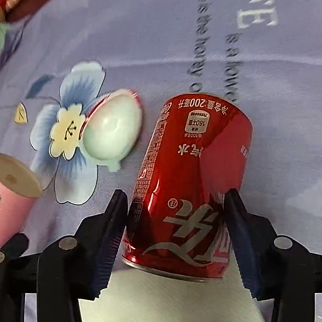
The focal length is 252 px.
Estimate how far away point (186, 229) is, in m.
0.104
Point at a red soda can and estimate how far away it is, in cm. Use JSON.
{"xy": [194, 181], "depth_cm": 11.2}
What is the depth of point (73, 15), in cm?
34.4
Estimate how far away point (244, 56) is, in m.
0.215
